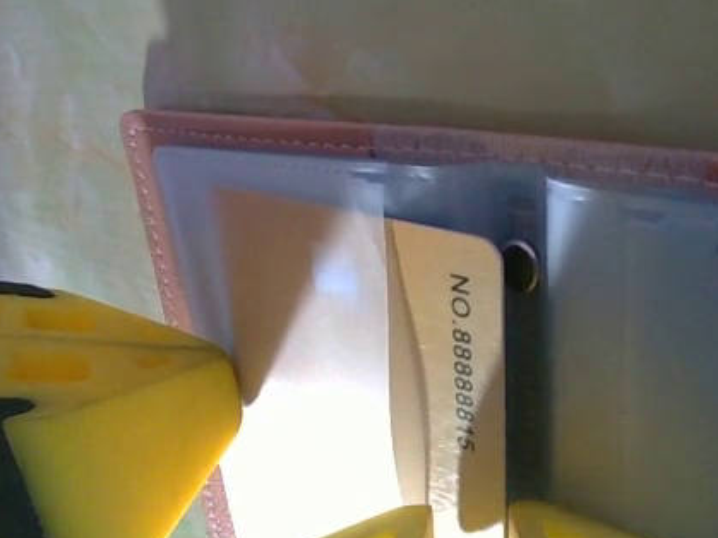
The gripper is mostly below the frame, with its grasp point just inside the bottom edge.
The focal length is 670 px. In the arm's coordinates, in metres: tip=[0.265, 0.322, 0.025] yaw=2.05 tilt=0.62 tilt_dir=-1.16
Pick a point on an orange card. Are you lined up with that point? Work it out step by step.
Orange card: pixel (449, 358)
Going straight down, the gripper lands at: (483, 520)
Error right in the image ≈ -0.005 m
Error up in the image ≈ 0.024 m
Image right, in the arm's axes = (cos(yaw), sin(yaw)) = (cos(2.05), sin(2.05)) = (-0.461, 0.887)
Image up, in the arm's axes = (-sin(yaw), cos(yaw)) = (-0.887, -0.461)
Move = error right × image right + error up × image up = -0.005 × (-0.461, 0.887) + 0.024 × (-0.887, -0.461) = (-0.019, -0.015) m
Goal = tip + move = (0.265, 0.322) + (-0.019, -0.015) = (0.246, 0.307) m
Distance to move = √((-0.019)² + (-0.015)²) = 0.024 m
Lined up (within 0.02 m)? 0.024 ≥ 0.02, so no
